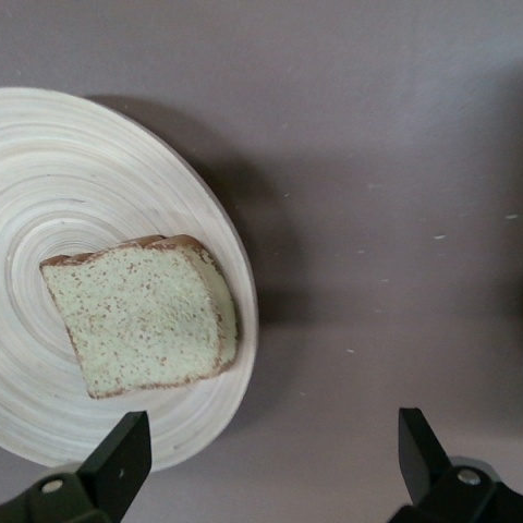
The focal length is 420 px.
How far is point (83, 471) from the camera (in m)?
0.114
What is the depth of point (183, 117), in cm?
29.8
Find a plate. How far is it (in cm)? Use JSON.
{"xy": [50, 185], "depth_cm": 30.5}
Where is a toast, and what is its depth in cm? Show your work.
Position in the image: (142, 316)
Opposite edges: (127, 240), (160, 388)
Size in pixels = √((160 - 127)² + (388 - 240)²) = 152 px
Real size ≈ 11.4 cm
Distance = focal length · real size / size in pixels = 420 · 11.4 / 152 = 31.5 cm
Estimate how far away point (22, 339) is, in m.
0.354
